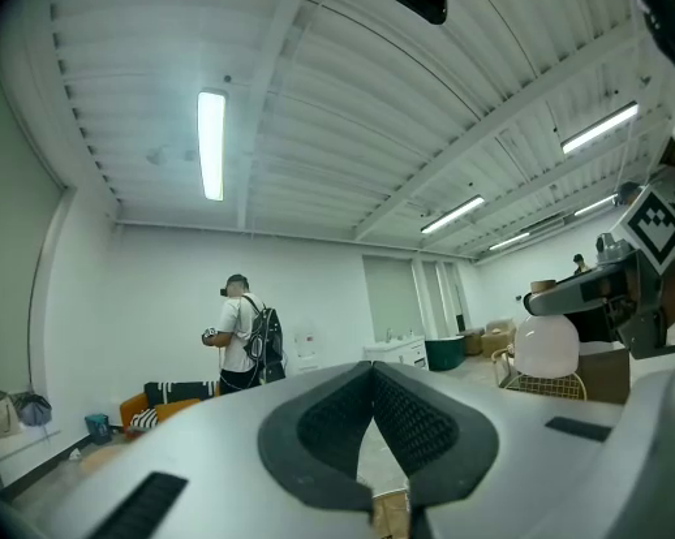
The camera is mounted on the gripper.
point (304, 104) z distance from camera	1.4 m.
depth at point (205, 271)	2.7 m.
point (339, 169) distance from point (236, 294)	1.8 m.
